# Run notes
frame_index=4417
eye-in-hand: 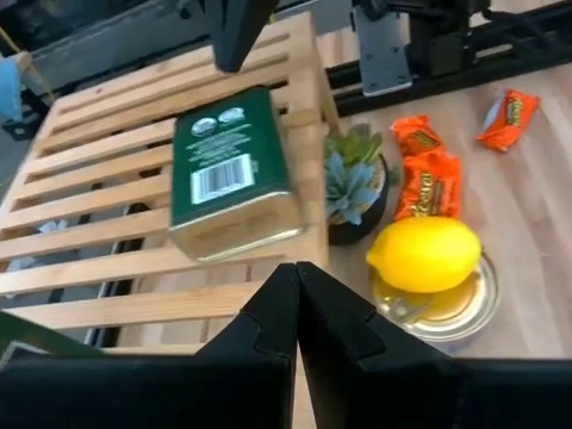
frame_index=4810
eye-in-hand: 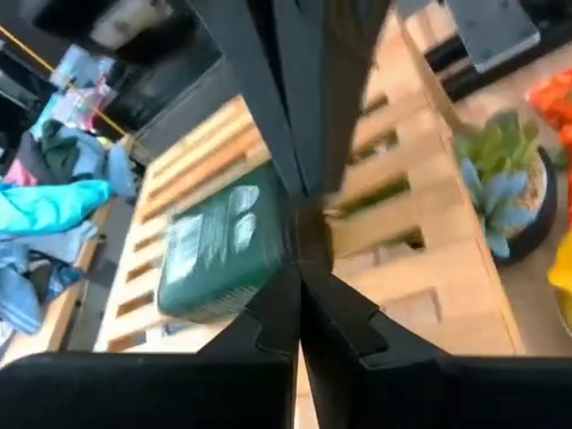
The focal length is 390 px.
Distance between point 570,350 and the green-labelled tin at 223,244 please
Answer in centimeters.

Around 21.4 cm.

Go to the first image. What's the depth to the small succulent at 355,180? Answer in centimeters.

Around 27.8 cm.

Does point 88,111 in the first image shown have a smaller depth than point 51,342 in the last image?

Yep.

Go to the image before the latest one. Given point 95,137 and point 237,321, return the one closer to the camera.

Point 237,321.

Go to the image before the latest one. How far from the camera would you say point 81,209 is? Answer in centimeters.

Around 24.8 cm.

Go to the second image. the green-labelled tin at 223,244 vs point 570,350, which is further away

Point 570,350.

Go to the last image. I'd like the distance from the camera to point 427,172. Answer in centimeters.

Around 14.6 cm.

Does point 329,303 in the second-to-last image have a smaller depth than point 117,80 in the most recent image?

Yep.

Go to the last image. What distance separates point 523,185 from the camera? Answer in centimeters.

Around 21.1 cm.

